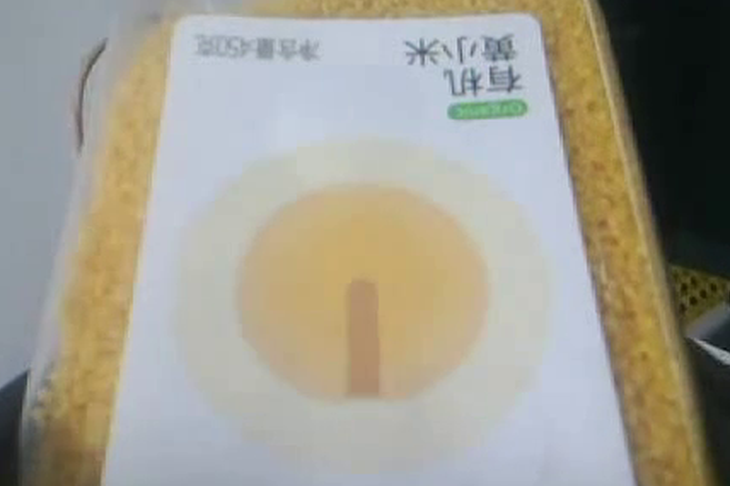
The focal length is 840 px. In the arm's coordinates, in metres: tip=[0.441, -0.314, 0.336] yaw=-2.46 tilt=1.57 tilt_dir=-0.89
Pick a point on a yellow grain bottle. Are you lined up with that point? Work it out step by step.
Yellow grain bottle: at (369, 314)
Where the gripper would land, going straight down: (360, 414)
Gap right in the picture ≈ 0.000 m
Gap up in the picture ≈ -0.019 m, after correcting for the viewing angle (in raw pixels, the point is above the landing spot)
Picture right, in the arm's axes = (cos(yaw), sin(yaw)) = (cos(-2.46), sin(-2.46)) = (-0.777, -0.630)
Picture up, in the arm's axes = (-sin(yaw), cos(yaw)) = (0.630, -0.777)
Move = gap right × picture right + gap up × picture up = 0.000 × (-0.777, -0.630) + (-0.019) × (0.630, -0.777) = (-0.012, 0.015) m
New position = tip + move = (0.441, -0.314) + (-0.012, 0.015) = (0.429, -0.299) m
Length of the move = √((-0.012)² + 0.015²) = 0.019 m
Lined up (within 0.02 m)? 0.019 < 0.02, so yes
